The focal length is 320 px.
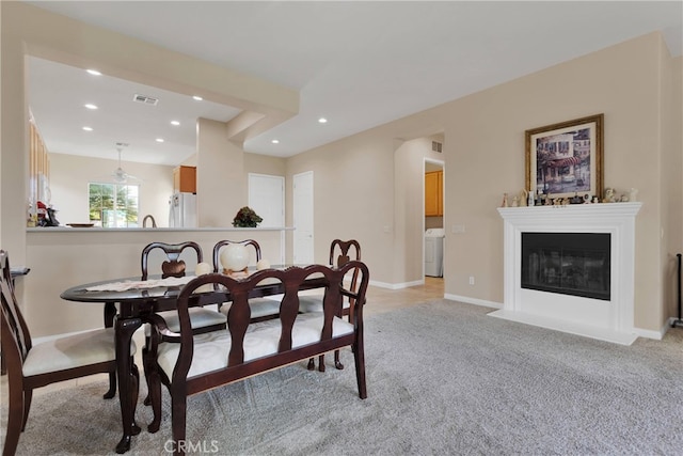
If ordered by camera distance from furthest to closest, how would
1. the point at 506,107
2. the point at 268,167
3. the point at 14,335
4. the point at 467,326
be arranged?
the point at 268,167 > the point at 506,107 > the point at 467,326 > the point at 14,335

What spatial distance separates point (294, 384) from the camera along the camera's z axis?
214 cm

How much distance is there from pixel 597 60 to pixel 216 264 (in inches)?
165

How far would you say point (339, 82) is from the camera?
12.7ft

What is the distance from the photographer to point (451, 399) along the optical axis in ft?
6.34

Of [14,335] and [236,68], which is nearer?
[14,335]

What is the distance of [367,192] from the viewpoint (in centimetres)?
586

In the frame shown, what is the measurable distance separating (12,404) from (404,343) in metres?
2.49

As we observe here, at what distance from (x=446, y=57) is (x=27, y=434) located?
13.8ft

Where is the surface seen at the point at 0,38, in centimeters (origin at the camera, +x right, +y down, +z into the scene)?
(-258, -143, 245)

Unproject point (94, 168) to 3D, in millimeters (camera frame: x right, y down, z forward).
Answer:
(-5925, -1433, 7754)

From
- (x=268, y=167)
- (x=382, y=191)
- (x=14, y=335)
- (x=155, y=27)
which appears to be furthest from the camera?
(x=268, y=167)

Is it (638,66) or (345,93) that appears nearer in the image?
(638,66)

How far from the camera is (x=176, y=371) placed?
4.44ft

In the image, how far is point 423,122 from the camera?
489 centimetres

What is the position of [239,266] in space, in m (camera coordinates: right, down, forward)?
(-0.70, 0.27, 2.23)

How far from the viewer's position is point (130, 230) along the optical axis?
3338 millimetres

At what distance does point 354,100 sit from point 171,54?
7.41 feet

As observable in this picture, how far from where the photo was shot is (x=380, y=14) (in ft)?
8.64

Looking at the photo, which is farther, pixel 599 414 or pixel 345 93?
pixel 345 93

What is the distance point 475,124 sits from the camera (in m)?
4.26

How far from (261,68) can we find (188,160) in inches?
208

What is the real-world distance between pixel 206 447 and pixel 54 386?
141 cm
